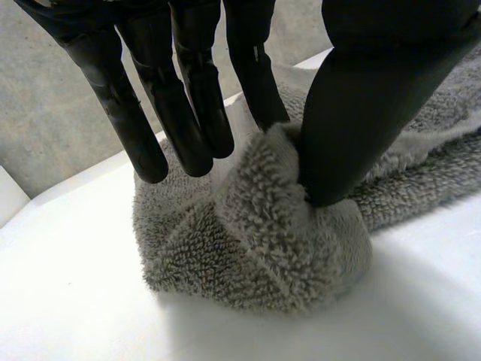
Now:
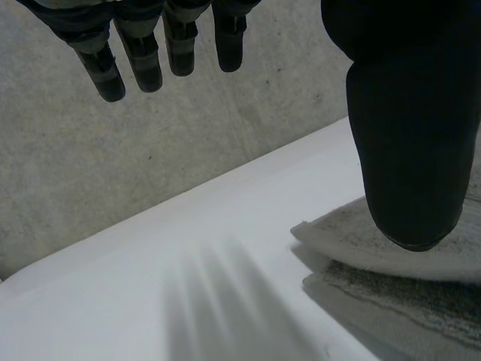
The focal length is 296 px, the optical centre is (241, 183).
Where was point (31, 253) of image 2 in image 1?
[55, 173]
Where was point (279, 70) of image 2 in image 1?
out of view
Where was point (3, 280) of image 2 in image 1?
[31, 198]
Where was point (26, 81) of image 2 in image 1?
out of view
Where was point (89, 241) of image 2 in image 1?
[109, 160]
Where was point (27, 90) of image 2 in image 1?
out of view
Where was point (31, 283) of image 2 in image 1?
[55, 196]
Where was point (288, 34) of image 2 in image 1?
out of view
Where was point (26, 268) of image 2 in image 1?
[52, 188]
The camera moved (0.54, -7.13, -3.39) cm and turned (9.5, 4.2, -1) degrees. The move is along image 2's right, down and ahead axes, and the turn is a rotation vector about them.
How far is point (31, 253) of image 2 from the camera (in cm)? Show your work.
Match in image 1: (55, 173)
Lens distortion: small
With the camera's turn undone = (55, 173) rotated by (-9.5, -4.2, 1) degrees = (21, 219)
Parallax in y = 219 - 253 = -34 px
Pixels from centre = 219 - 183 = 36 px
Depth = (focal length · move down - pixels from centre · move ahead) / parallax = (296 · (-7.13) - 36 · (-3.39)) / (-34) = (-2110.48 - (-122.04)) / (-34) = -1988.44 / (-34) = 58.5 cm
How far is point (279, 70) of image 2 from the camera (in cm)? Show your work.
Match in image 1: out of view, so can't triangulate
Depth by eye ≈ 67.6 cm
